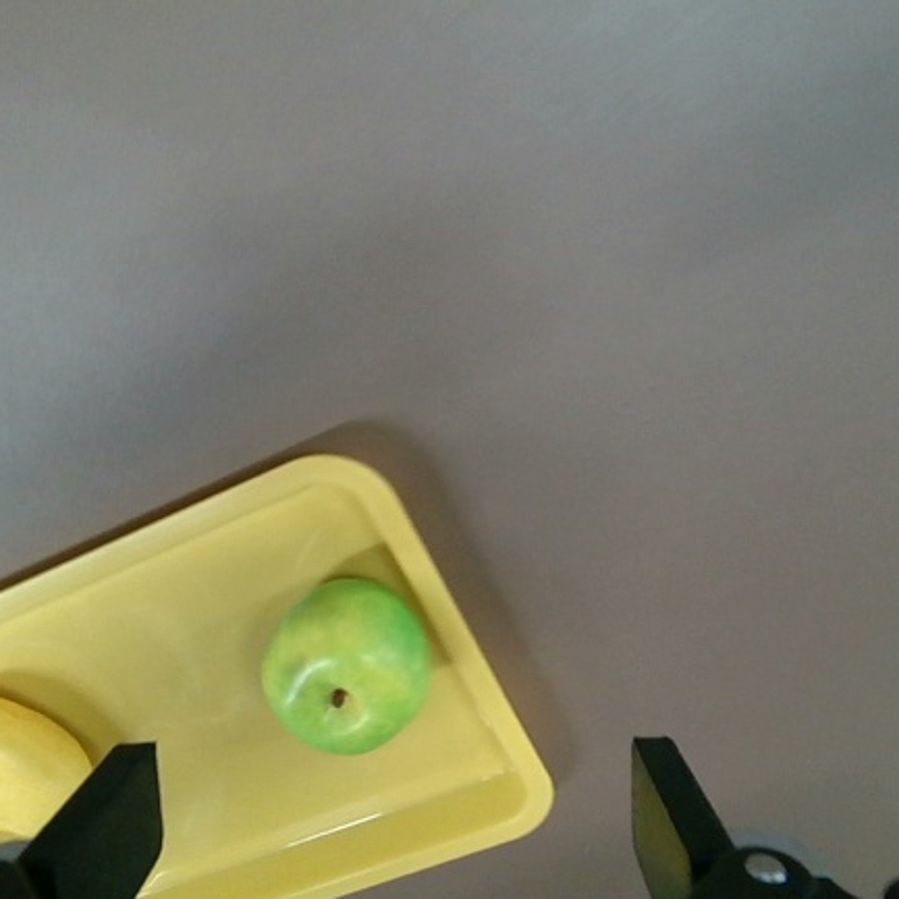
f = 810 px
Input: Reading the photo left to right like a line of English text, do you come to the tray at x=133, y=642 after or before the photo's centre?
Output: before
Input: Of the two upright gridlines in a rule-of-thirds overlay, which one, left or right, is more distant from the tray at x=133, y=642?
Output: right
